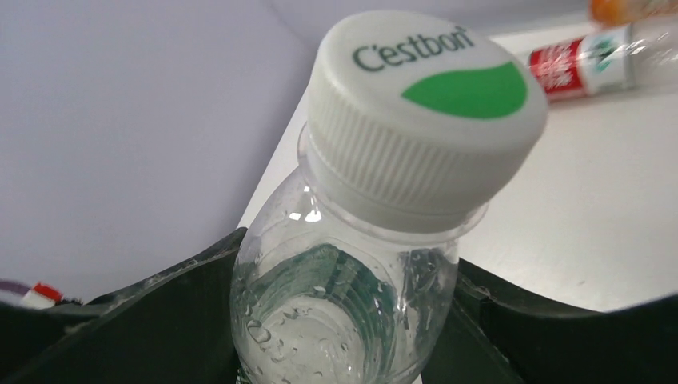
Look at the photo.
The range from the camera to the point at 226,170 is 32.6 inches.
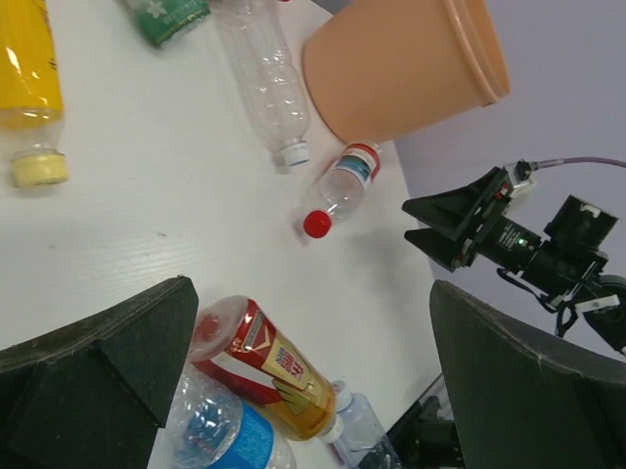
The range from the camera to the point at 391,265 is 28.3 inches.
